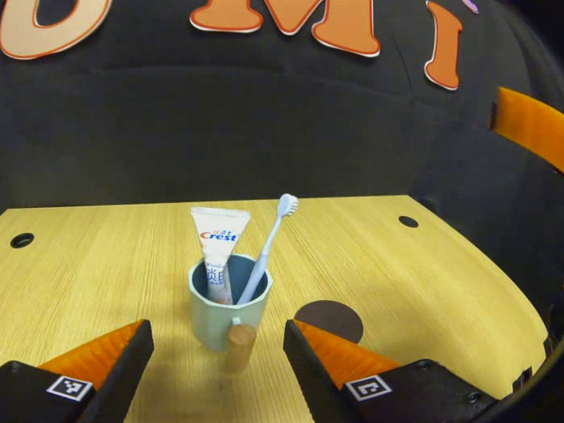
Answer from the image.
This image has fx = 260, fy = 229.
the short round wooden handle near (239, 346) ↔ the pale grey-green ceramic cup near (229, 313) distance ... 36 millimeters
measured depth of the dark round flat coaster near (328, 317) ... 331 millimeters
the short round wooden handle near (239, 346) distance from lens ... 185 millimeters
